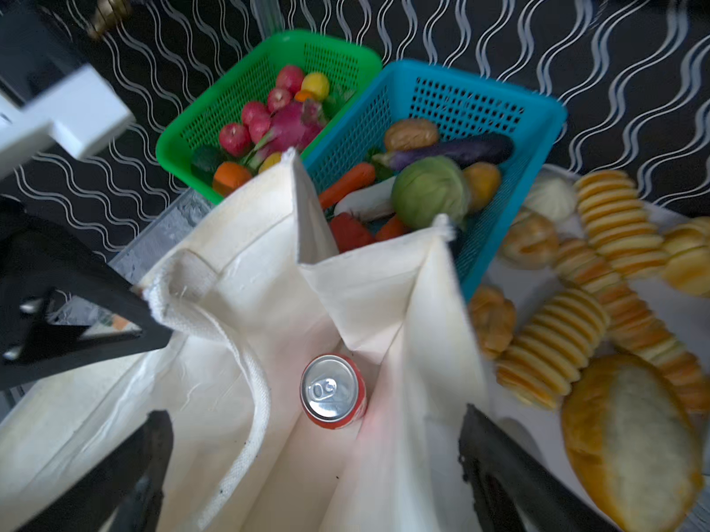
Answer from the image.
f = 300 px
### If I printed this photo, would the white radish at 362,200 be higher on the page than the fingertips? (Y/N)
Y

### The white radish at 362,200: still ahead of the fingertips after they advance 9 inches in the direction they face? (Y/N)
Y

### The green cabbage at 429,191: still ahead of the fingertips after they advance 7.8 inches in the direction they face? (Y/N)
Y

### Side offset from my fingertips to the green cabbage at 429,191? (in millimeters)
Right 139 millimeters

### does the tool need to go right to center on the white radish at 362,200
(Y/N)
Y

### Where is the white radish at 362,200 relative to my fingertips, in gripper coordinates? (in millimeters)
Right 73 millimeters, down 39 millimeters, forward 370 millimeters

